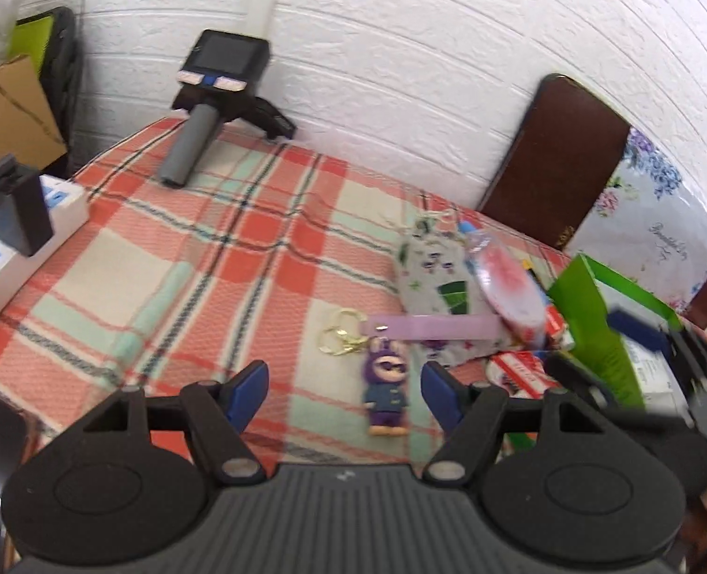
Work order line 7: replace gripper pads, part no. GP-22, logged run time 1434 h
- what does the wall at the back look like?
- White, with a brick pattern
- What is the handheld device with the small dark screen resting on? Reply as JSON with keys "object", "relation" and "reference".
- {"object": "handheld device with screen", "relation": "on", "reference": "plaid cloth"}
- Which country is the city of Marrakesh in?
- Morocco
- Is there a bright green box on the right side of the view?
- Yes, there's a bright green box on the right.
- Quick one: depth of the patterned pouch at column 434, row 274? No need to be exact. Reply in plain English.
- 263 mm.
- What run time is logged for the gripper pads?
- 1434 h
